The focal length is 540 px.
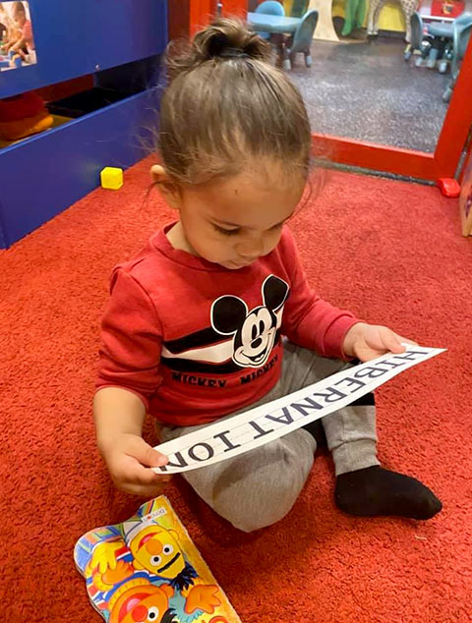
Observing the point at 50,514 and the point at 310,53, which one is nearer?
the point at 50,514

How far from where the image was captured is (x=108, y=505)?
27.7 inches

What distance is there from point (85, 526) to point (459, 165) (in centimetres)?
149

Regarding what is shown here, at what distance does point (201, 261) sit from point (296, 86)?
208mm

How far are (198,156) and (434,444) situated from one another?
0.57 m

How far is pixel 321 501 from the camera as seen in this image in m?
0.73

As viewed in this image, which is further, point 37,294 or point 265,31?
point 265,31

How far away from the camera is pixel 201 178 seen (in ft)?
1.66

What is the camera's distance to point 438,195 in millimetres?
1588

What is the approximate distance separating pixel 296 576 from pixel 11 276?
31.3 inches

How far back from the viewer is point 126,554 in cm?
63

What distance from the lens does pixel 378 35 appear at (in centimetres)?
178

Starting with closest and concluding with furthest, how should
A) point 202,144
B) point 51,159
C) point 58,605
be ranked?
point 202,144 < point 58,605 < point 51,159

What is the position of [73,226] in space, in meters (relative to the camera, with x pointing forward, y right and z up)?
(1.29, -0.39, 0.20)

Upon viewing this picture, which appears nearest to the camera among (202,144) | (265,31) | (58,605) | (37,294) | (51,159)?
(202,144)

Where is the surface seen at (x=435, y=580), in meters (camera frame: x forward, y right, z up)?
(0.65, 0.24, -0.32)

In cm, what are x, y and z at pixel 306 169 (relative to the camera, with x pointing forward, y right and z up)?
(53, 7, 14)

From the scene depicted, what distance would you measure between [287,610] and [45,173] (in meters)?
1.04

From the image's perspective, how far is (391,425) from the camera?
33.3 inches

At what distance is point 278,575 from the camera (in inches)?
25.3

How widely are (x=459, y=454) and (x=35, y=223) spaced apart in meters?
1.01

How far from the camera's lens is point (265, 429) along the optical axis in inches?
20.3
